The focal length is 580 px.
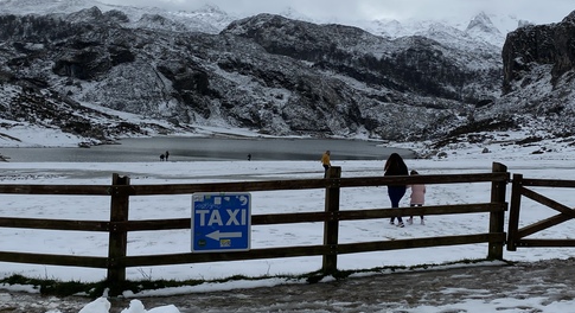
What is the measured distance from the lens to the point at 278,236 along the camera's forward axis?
14370 millimetres

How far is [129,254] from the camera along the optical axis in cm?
1265

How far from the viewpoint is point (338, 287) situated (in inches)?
331

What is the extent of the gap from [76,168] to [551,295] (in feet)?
134

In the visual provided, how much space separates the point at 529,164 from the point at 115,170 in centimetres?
3130

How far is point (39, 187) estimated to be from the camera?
8.81 metres

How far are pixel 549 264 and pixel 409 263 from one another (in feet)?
8.16

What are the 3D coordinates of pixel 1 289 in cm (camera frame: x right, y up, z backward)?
(-397, -185, -848)

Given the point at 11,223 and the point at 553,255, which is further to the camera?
the point at 553,255

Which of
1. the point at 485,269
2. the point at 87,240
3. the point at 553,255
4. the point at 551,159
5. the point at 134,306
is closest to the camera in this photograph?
the point at 134,306

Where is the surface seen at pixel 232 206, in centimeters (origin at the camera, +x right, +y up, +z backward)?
(-77, -72, -844)

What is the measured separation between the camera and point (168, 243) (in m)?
13.9

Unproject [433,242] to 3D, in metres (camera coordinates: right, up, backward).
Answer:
(2.41, -1.41, -9.49)

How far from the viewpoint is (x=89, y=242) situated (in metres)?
14.2

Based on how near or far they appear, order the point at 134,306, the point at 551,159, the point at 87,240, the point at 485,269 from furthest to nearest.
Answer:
the point at 551,159 > the point at 87,240 > the point at 485,269 > the point at 134,306

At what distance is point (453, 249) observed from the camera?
13.2 meters

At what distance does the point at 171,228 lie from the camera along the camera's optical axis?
840cm

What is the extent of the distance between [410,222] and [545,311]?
10.3 metres

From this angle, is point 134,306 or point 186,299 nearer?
point 134,306

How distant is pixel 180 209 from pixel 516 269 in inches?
491

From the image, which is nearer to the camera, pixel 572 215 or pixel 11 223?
pixel 11 223

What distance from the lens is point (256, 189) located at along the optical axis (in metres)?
8.56

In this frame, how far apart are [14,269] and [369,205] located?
531 inches
